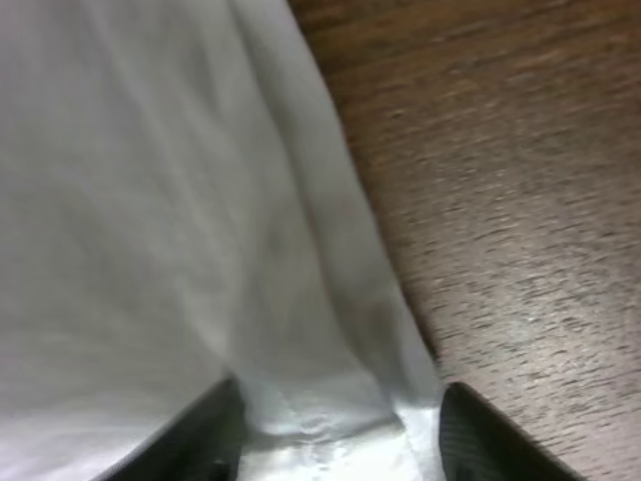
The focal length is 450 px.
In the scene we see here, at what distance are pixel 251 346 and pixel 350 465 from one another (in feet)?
0.123

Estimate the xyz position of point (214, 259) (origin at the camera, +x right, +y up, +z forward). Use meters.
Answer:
(-0.020, -0.004, 0.084)

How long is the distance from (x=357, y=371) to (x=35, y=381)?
6.6 centimetres

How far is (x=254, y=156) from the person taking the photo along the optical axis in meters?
0.078

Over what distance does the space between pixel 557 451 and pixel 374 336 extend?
0.208 feet

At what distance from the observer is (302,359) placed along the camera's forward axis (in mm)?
91

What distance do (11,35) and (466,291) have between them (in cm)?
9.3

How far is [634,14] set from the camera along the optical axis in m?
0.074

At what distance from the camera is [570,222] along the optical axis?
0.088 meters

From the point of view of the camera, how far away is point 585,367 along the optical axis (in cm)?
10.1

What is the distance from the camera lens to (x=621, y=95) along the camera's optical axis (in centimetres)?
7.9

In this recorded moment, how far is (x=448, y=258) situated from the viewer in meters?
0.090

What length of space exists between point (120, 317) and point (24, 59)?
0.047 meters

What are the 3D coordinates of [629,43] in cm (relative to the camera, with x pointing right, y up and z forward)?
(5.5, 3.5, 7.6)

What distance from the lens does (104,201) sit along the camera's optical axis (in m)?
0.080

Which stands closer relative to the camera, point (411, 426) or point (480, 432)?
point (480, 432)

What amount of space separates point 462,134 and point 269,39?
3.8 centimetres

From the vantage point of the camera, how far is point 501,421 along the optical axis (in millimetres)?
72

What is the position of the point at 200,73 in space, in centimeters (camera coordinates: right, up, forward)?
(-1.9, 2.7, 7.3)
